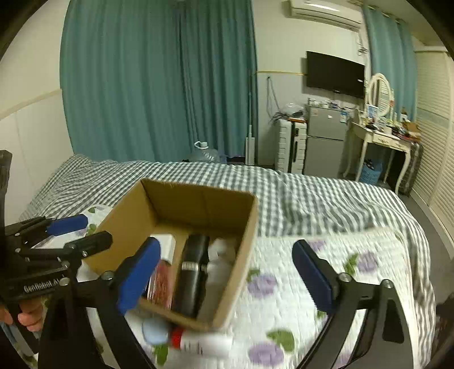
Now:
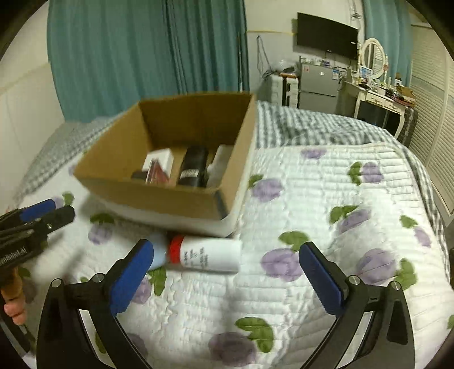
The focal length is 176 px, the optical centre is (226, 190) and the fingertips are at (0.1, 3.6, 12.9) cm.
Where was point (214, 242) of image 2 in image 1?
[209, 338]
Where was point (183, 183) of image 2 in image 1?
[184, 278]
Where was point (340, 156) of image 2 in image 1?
[339, 247]
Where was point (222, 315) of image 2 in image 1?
out of view
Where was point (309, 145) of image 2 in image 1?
[310, 235]
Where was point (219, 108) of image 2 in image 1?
[223, 203]
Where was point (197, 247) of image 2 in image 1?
[195, 341]
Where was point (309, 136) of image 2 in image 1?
[312, 223]
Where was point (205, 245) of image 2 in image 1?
[201, 341]
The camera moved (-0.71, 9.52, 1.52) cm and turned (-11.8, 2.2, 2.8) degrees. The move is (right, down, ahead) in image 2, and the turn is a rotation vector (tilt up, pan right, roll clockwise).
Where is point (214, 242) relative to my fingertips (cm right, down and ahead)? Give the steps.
In image 1: (209, 338)
Lens distortion: too large to triangulate
Depth by eye ≈ 17.8 cm
Right of the camera ≈ -1.3 cm
Down from the camera ≈ 5.4 cm
From the fingertips = (right, down, depth) - fingertips = (-1.3, 5.4, 17.8) - (0.1, 3.6, 12.9) = (-1.4, 1.8, 4.9) cm
Is that point where the fingertips would close? no
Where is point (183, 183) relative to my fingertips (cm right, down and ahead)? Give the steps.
In image 1: (184, 278)
Lens distortion: too large to triangulate
Depth by eye ≈ 25.3 cm
Right of the camera = (x - centre x) · depth / focal length = (183 - 226) · 25.3 / 176 = -6.2 cm
Down from the camera = (y - centre y) · depth / focal length = (183 - 190) · 25.3 / 176 = -1.0 cm
From the fingertips = (right, down, depth) - fingertips = (-6.2, -1.0, 25.3) - (0.1, 3.6, 12.9) = (-6.3, -4.6, 12.4) cm
Is that point where the fingertips would close? no
